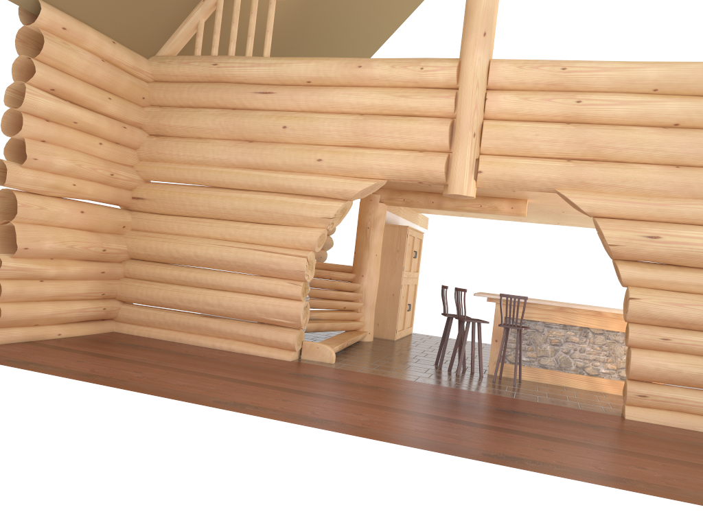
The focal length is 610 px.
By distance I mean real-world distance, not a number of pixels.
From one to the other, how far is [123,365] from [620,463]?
18.0ft

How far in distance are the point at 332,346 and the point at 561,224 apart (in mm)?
8158

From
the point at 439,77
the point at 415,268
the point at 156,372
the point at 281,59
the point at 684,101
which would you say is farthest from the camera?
the point at 415,268

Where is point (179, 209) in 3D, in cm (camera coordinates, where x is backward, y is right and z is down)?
(-960, -271, -85)

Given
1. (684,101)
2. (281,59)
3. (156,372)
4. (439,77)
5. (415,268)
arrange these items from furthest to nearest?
1. (415,268)
2. (281,59)
3. (439,77)
4. (684,101)
5. (156,372)

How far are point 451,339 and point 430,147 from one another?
21.9 ft

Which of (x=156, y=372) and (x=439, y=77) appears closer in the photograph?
(x=156, y=372)

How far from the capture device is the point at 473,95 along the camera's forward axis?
321 inches

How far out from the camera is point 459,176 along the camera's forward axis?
8.15m

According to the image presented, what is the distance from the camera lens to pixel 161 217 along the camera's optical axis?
9.72 metres

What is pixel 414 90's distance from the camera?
28.2 feet

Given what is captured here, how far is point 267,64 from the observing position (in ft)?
30.1

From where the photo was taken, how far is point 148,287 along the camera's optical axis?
9614 mm

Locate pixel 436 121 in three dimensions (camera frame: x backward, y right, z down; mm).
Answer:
(-8385, 1168, -1952)

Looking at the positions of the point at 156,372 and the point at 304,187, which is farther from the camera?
the point at 304,187

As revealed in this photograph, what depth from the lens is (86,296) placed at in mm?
9077

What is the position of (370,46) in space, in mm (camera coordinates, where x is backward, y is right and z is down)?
(-14599, 453, -5211)

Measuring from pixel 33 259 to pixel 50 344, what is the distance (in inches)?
45.3

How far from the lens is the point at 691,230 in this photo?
7412 mm

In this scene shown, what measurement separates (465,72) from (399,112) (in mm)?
1056

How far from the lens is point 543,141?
26.1ft

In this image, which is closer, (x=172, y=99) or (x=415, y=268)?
(x=172, y=99)

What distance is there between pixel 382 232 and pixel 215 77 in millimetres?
4463
